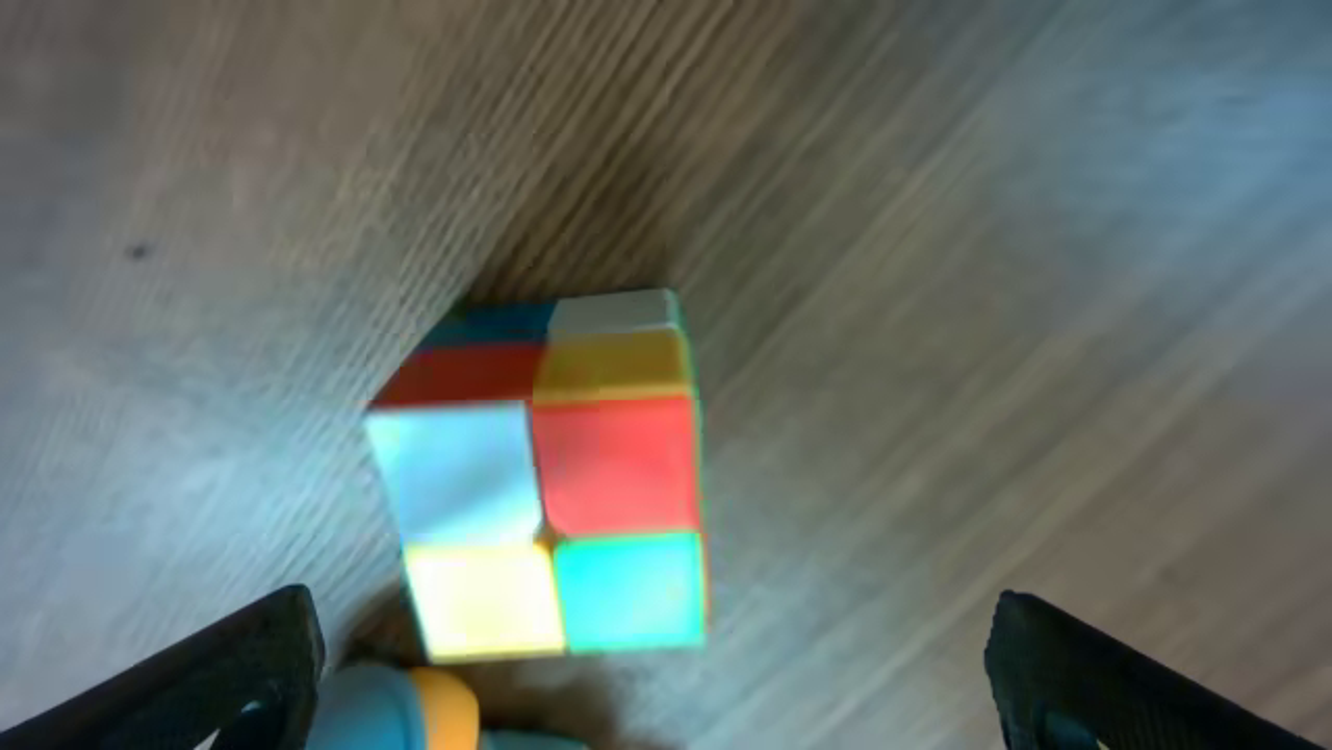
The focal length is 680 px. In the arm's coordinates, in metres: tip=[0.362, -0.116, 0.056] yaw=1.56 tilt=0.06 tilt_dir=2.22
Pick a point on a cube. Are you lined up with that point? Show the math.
Cube: at (554, 469)
Spot straight below the gripper: (655, 548)
Gap right in the image ≈ -0.015 m
Gap up in the image ≈ 0.016 m
Image right, in the arm's axes = (cos(yaw), sin(yaw)) = (cos(1.56), sin(1.56)) = (0.011, 1.000)
Image up, in the arm's axes = (-sin(yaw), cos(yaw)) = (-1.000, 0.011)
Move = gap right × image right + gap up × image up = -0.015 × (0.011, 1.000) + 0.016 × (-1.000, 0.011) = (-0.016, -0.015) m
New position = tip + move = (0.362, -0.116) + (-0.016, -0.015) = (0.346, -0.131) m
Distance to move = √((-0.016)² + (-0.015)²) = 0.022 m
Lined up (within 0.02 m)? 0.022 ≥ 0.02, so no
